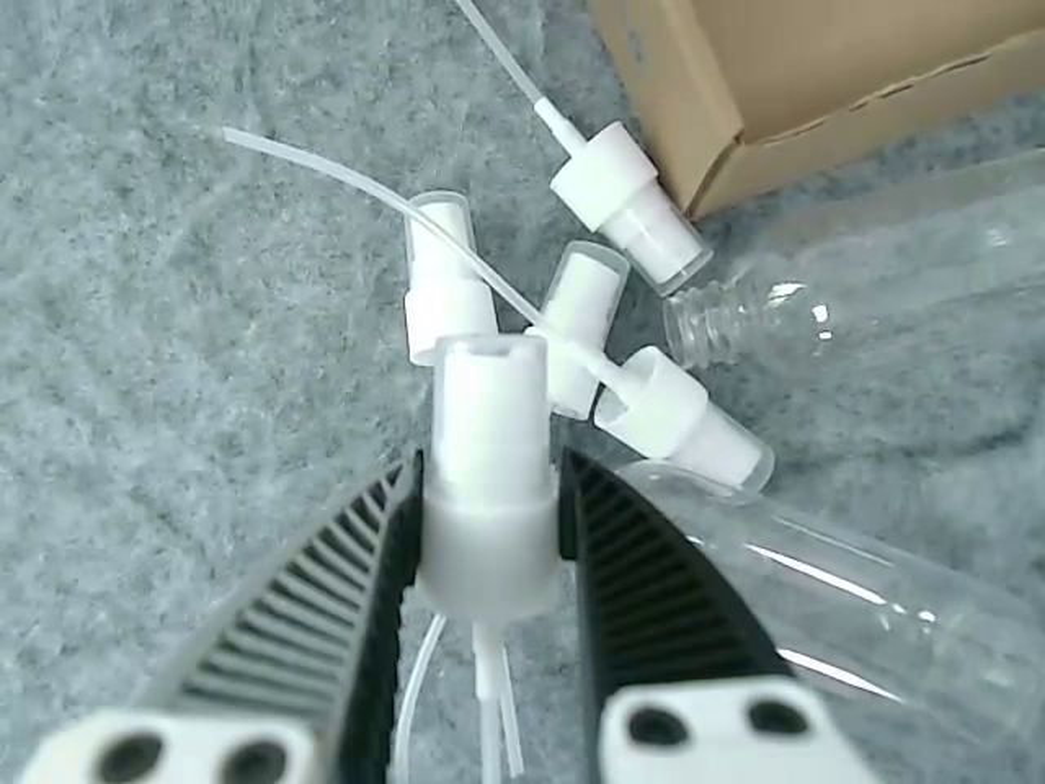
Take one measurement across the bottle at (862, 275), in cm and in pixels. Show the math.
Actual size: about 4.0 cm
Opposite edges: (846, 205), (882, 364)
Size in pixels = sqrt((882 - 846)^2 + (364 - 205)^2) = 163 px
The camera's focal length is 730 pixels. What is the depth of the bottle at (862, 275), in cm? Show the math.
Depth = focal length * actual size / size in pixels = 730 * 4.0 / 163 = 17.9 cm
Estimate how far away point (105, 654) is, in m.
0.186
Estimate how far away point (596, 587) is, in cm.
10.1
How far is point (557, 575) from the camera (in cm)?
13.2
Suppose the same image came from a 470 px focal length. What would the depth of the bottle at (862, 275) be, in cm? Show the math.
Depth = focal length * actual size / size in pixels = 470 * 4.0 / 163 = 11.5 cm
